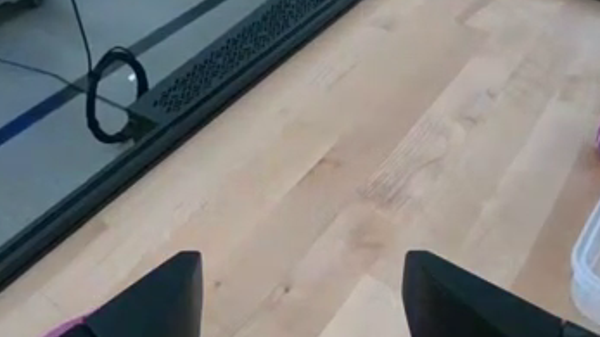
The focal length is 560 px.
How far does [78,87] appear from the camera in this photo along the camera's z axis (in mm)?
1925

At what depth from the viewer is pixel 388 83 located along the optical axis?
23.36 inches

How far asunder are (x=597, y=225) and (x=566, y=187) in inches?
4.10

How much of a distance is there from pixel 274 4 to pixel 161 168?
83.2 centimetres

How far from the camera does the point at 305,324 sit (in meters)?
0.39

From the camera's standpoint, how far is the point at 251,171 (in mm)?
495

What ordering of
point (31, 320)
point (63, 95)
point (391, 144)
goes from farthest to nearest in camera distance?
point (63, 95) > point (391, 144) > point (31, 320)

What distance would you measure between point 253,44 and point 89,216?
29.22 inches

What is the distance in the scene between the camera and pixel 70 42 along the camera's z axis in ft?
6.96

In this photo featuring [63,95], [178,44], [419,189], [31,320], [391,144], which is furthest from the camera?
[178,44]

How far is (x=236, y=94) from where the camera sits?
56.2 cm

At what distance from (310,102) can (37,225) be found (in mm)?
282

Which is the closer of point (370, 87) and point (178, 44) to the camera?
point (370, 87)

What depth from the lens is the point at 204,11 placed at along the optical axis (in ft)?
7.60

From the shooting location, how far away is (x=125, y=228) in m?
0.44

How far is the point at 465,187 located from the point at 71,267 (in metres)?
0.33

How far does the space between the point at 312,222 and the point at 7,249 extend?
0.24 metres

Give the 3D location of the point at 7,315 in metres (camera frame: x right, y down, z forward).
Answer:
(-0.211, 0.106, 0.384)

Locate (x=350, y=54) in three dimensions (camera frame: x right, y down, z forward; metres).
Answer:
(0.054, -0.126, 0.628)

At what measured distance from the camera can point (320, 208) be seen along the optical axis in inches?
18.51

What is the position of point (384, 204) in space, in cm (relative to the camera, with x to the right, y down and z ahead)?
(7.0, 3.1, 47.7)

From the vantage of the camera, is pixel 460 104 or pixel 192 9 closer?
pixel 460 104
